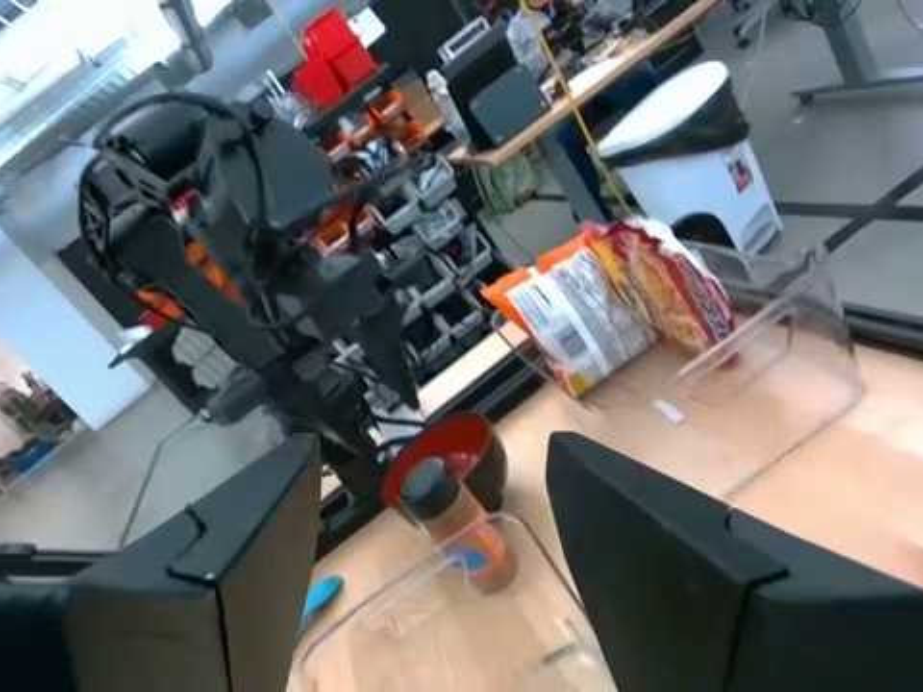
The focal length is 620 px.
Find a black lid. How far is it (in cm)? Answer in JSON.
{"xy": [431, 489], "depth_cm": 44.0}
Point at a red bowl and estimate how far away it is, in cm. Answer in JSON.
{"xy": [460, 441], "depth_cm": 56.9}
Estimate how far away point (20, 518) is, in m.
5.250
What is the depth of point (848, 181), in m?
2.093
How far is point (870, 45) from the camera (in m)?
2.657
